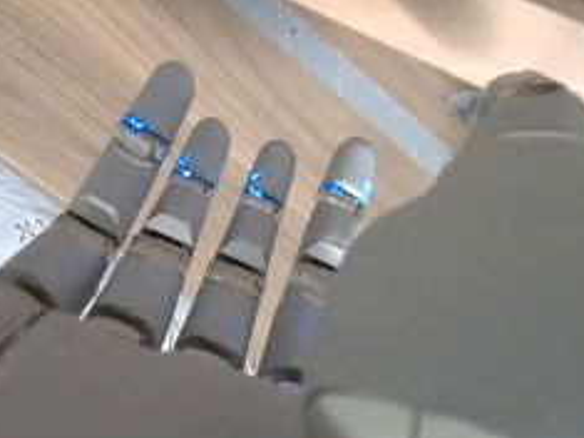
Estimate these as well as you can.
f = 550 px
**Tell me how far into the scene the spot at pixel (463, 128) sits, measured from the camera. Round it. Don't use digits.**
twenty-eight centimetres

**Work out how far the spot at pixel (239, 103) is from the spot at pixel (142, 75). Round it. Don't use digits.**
six centimetres

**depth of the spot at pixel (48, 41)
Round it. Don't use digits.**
thirty-one centimetres

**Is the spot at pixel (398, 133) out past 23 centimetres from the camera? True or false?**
true

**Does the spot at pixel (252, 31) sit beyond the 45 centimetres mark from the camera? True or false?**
false

